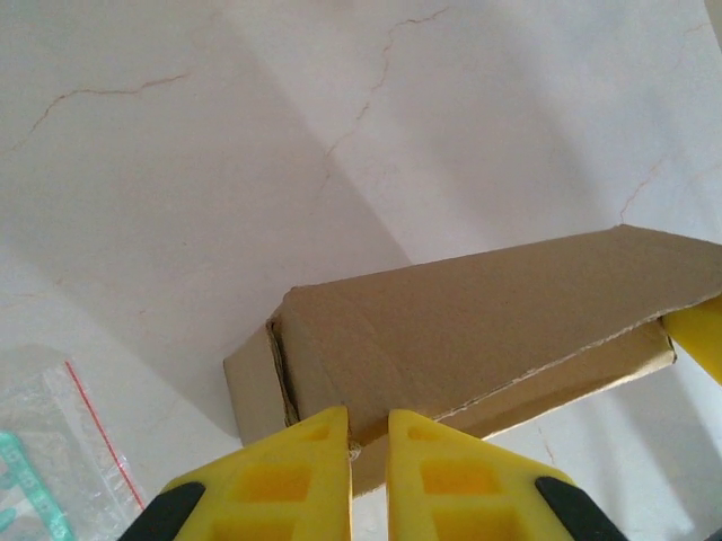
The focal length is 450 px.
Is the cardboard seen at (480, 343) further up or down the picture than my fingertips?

Up

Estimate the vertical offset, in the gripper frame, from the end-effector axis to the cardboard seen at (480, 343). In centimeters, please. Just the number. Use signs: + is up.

0.6

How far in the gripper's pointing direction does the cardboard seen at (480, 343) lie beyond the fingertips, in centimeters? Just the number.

2.5

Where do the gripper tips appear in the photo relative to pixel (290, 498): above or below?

Above

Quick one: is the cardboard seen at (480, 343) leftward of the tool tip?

Nope

